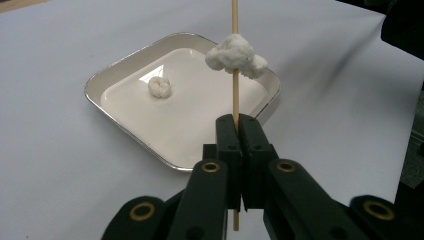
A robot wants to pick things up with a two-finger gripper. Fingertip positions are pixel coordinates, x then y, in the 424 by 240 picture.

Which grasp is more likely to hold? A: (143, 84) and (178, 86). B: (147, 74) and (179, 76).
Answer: A

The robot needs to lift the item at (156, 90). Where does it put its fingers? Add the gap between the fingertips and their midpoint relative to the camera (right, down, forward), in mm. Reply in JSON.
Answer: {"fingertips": [[139, 90], [180, 93]], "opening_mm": 42, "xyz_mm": [-54, -29, 223]}

